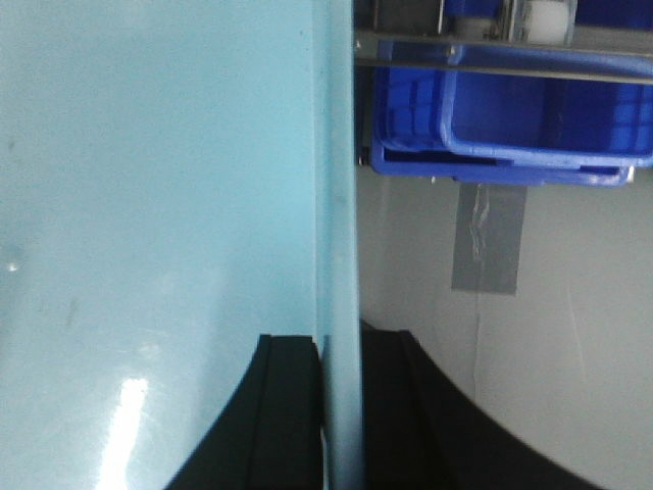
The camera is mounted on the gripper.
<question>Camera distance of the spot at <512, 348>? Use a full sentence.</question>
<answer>The estimated depth of the spot at <512, 348> from the camera is 100.1 centimetres.</answer>
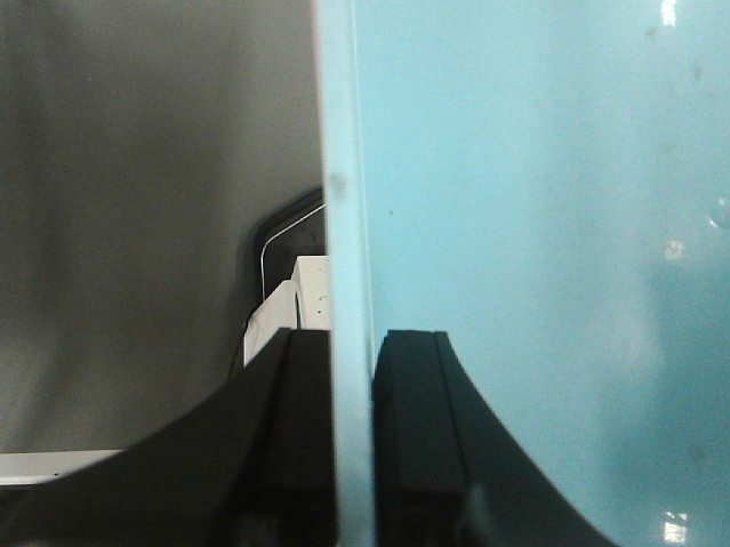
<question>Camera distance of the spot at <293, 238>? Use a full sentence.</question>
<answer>The estimated depth of the spot at <293, 238> from the camera is 118.6 centimetres.</answer>
